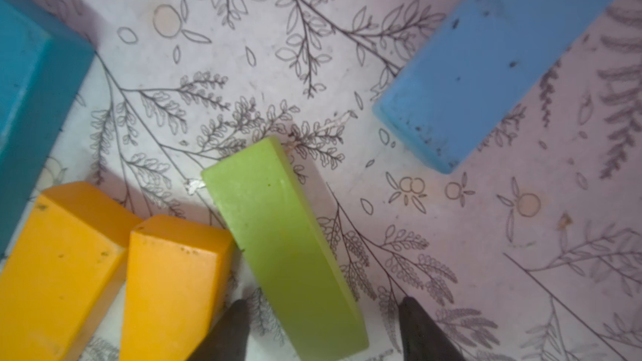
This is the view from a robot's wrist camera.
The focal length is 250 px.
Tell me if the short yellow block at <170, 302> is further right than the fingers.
No.
